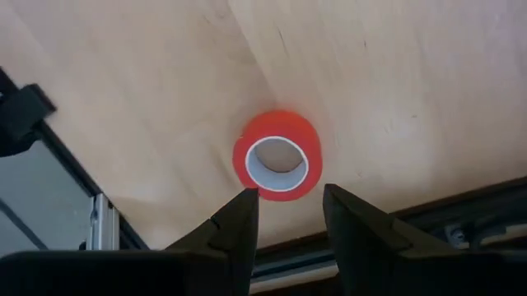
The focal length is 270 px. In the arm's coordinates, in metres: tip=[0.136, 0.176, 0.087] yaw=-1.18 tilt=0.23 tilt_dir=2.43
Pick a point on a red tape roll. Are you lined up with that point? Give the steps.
Red tape roll: pixel (280, 156)
Going straight down, the gripper lands at: (301, 136)
Error right in the picture ≈ -0.014 m
Error up in the picture ≈ -0.024 m
Picture right, in the arm's axes = (cos(yaw), sin(yaw)) = (cos(-1.18), sin(-1.18)) = (0.381, -0.925)
Picture up, in the arm's axes = (-sin(yaw), cos(yaw)) = (0.925, 0.381)
Move = error right * picture right + error up * picture up = -0.014 * (0.381, -0.925) + (-0.024) * (0.925, 0.381) = (-0.028, 0.004) m
New position = tip + move = (0.136, 0.176) + (-0.028, 0.004) = (0.108, 0.180) m
Length of the move = sqrt((-0.028)^2 + 0.004^2) = 0.028 m
Lined up (within 0.02 m)? 0.028 >= 0.02, so no
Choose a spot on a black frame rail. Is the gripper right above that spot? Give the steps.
Black frame rail: pixel (494, 209)
Going straight down, the gripper lands at: (301, 136)
Error right in the picture ≈ 0.125 m
Error up in the picture ≈ -0.042 m
Picture right, in the arm's axes = (cos(yaw), sin(yaw)) = (cos(-1.18), sin(-1.18)) = (0.381, -0.925)
Picture up, in the arm's axes = (-sin(yaw), cos(yaw)) = (0.925, 0.381)
Move = error right * picture right + error up * picture up = 0.125 * (0.381, -0.925) + (-0.042) * (0.925, 0.381) = (0.009, -0.132) m
New position = tip + move = (0.136, 0.176) + (0.009, -0.132) = (0.145, 0.044) m
Length of the move = sqrt(0.009^2 + (-0.132)^2) = 0.132 m
Lined up (within 0.02 m)? 0.132 >= 0.02, so no
